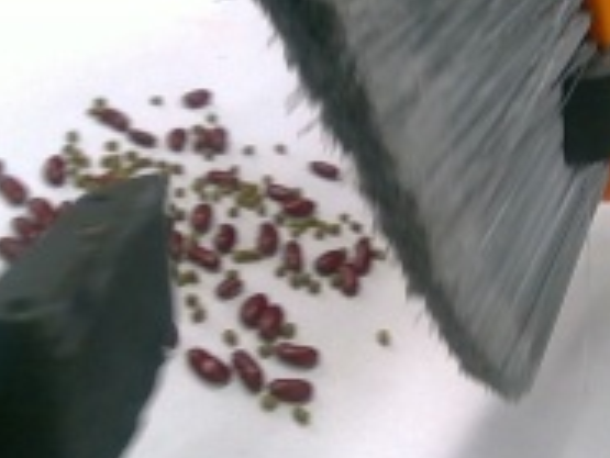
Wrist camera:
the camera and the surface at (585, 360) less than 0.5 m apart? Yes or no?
Yes.
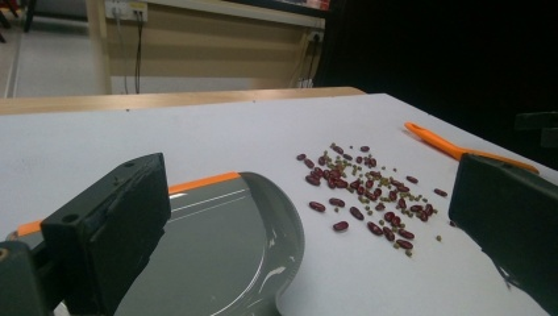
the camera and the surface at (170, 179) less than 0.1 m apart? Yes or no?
No.
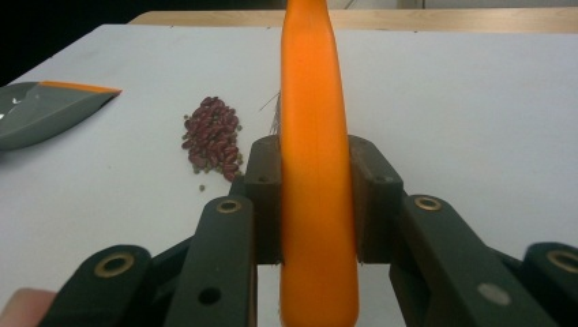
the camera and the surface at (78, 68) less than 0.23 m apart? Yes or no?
No.
